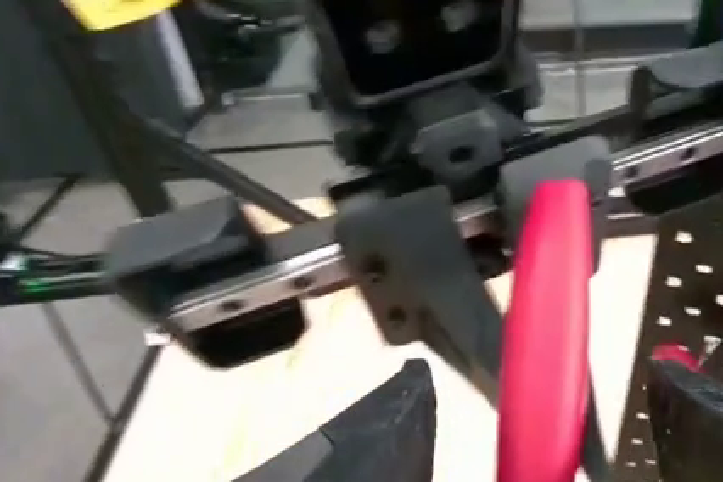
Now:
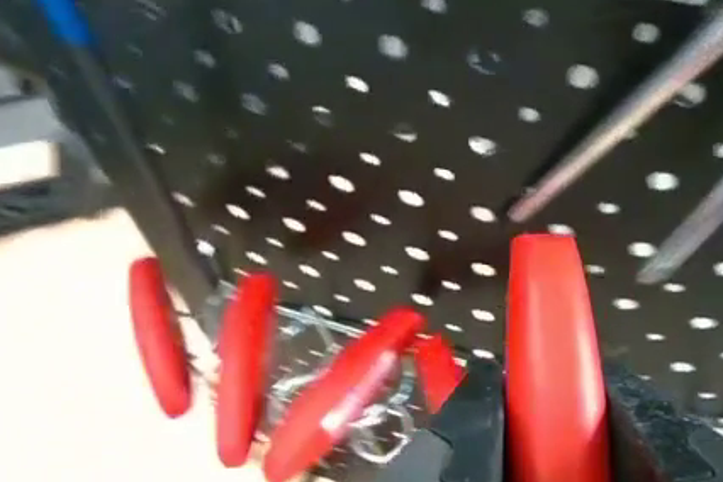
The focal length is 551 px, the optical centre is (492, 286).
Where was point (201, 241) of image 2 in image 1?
[717, 338]
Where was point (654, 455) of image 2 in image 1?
on the gripper
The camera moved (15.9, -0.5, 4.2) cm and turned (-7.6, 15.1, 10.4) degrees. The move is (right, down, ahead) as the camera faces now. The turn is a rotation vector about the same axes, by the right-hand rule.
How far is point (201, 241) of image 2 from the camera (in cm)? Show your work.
Match in image 1: (717, 338)
Lens distortion: small
With the camera's turn undone = (717, 338) rotated by (7.6, -15.1, -10.4) degrees = (560, 238)
Parallax in x = 560 − 201 = 359 px
Pixels from centre = 560 − 492 = 68 px
Depth = (focal length × move right − pixels from centre × move ahead) / parallax = (551 × 15.9 − 68 × 4.2) / 359 = (8760.9 − 285.6) / 359 = 8475.3 / 359 = 23.6 cm
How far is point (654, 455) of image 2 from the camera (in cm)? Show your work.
Match in image 1: it moves with the camera, so can't triangulate
Depth by eye ≈ 6.5 cm
